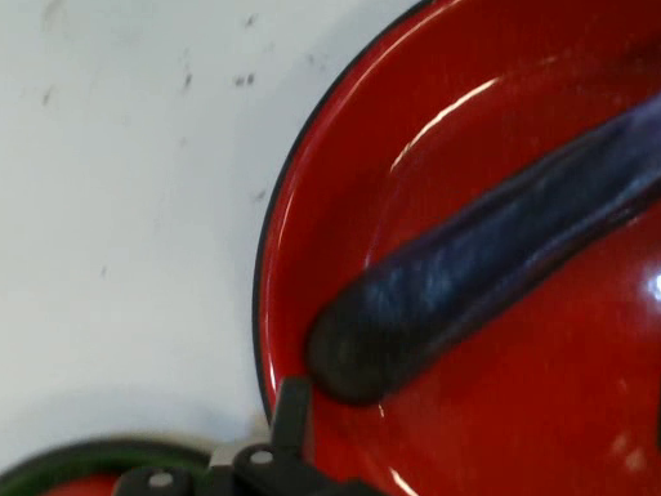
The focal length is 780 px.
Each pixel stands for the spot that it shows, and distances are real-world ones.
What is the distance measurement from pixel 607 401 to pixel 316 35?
181 millimetres

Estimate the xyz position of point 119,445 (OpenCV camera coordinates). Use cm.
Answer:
(-7.9, 7.4, 29.2)

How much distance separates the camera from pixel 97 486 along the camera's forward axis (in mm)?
285

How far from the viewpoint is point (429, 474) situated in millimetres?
289

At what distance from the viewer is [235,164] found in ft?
1.065

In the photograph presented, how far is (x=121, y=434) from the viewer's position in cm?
32.7

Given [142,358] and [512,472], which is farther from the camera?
[142,358]

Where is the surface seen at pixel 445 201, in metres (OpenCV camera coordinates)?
(0.044, -0.018, 0.297)

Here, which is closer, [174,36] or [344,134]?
[344,134]

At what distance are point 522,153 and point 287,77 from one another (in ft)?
0.329

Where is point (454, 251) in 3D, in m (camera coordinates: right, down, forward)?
(0.040, 0.001, 0.251)

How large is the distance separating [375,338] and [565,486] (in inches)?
3.55

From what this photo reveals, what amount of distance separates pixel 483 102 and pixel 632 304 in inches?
3.60

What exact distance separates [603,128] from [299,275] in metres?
0.116

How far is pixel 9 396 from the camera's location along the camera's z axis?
34.4 cm

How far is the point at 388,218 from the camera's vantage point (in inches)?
11.86

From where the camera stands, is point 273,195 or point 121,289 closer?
point 273,195

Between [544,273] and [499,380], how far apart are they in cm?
5.1

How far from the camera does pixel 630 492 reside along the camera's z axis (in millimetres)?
271

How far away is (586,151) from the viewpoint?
0.824 feet

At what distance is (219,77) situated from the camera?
0.330 m
